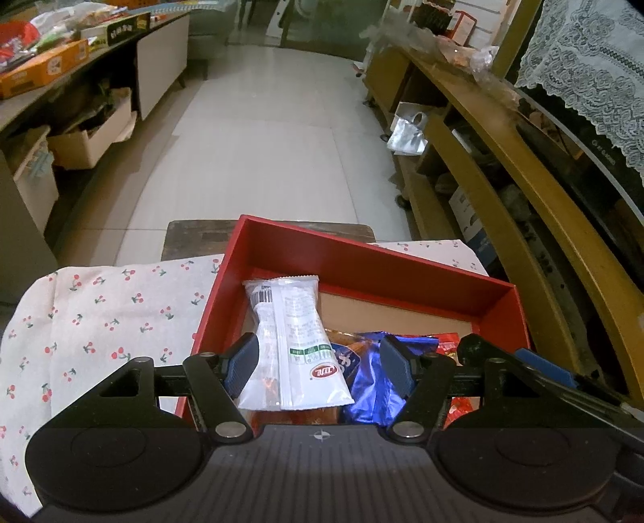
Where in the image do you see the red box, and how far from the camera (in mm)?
(499, 306), 283 mm

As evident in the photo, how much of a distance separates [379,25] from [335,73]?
20.99 inches

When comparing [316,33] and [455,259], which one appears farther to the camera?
[316,33]

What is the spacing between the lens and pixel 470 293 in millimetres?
283

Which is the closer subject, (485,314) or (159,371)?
(159,371)

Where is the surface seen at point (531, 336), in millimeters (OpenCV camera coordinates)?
(313, 97, 363)

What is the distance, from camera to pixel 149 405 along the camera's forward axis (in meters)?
0.062

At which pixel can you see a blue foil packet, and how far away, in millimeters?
(370, 382), 232 millimeters

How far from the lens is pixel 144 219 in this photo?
25.03 inches

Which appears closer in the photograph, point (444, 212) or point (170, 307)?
point (170, 307)

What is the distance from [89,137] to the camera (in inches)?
18.34

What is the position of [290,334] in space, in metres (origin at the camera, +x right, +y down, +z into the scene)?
(-0.023, 0.045, 0.217)

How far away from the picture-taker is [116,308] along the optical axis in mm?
225

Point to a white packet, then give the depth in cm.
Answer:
(294, 346), 21.0 cm

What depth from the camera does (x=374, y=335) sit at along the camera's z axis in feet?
0.830

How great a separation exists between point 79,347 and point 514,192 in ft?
2.010

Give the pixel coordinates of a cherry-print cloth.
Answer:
[101,314]

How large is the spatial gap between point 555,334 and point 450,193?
50.0 cm

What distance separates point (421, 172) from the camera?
2.468ft

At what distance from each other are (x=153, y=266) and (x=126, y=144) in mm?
822

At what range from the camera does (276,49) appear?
5.719ft
